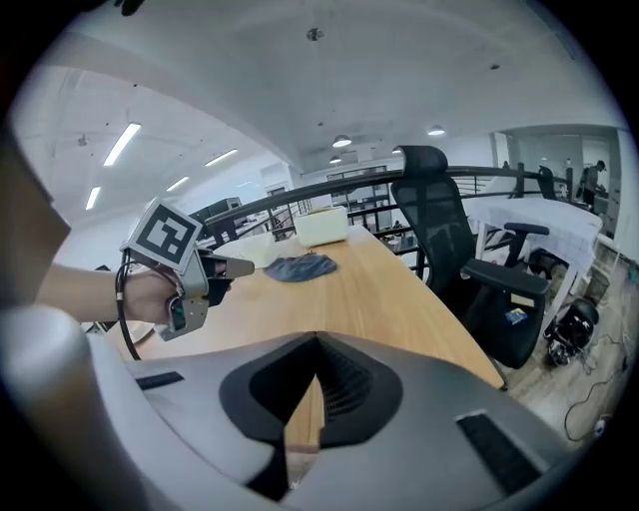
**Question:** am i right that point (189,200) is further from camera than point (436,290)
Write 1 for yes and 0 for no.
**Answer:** 1

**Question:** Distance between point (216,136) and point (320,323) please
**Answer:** 468.6 cm.

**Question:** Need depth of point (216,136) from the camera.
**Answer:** 275.7 cm.

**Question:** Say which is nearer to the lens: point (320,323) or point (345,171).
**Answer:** Point (320,323).

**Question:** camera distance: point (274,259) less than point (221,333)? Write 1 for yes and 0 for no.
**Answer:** 0

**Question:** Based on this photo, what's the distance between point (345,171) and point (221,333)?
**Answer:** 595.0 cm.

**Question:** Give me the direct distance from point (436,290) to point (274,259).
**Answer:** 71.5 cm.

